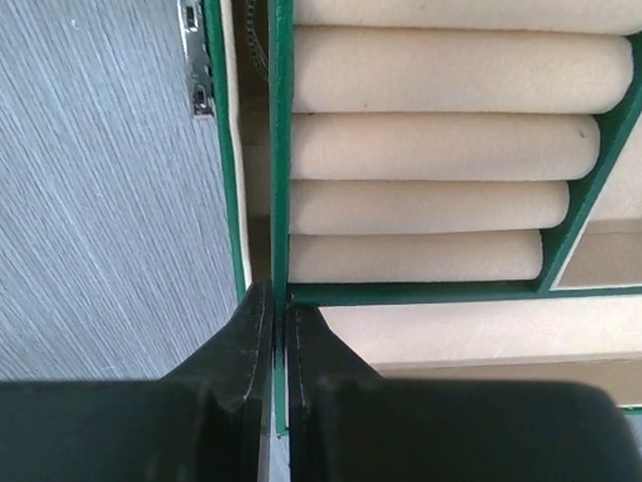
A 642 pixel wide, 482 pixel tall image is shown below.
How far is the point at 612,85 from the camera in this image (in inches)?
4.36

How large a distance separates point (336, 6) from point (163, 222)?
0.488 feet

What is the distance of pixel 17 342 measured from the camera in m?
0.254

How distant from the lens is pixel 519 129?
11.7 cm

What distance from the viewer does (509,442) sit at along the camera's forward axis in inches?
1.30

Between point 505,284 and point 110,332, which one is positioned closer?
point 505,284

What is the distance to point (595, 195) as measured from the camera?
128 millimetres

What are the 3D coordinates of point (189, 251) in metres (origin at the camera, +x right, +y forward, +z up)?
(-0.063, 0.232, -0.005)

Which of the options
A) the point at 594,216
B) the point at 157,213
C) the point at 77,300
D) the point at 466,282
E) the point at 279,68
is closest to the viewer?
the point at 279,68

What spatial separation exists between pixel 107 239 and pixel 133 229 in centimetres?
1.4

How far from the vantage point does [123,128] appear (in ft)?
0.608

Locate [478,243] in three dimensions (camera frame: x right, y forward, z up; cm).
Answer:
(4.3, 14.1, -0.1)

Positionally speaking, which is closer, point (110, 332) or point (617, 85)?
point (617, 85)

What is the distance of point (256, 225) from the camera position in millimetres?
147

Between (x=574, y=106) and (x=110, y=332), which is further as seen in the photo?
(x=110, y=332)

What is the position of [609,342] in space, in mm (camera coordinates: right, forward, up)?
(107, 190, -38)

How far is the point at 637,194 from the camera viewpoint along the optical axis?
0.162m

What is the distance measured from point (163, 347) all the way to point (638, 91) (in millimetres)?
247

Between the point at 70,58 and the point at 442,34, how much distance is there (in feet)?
0.425

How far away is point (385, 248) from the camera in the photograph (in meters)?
0.136

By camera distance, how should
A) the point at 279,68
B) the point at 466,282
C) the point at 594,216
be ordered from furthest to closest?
the point at 594,216 > the point at 466,282 > the point at 279,68

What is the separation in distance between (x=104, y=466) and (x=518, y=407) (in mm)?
27

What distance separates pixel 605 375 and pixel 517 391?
0.189 metres
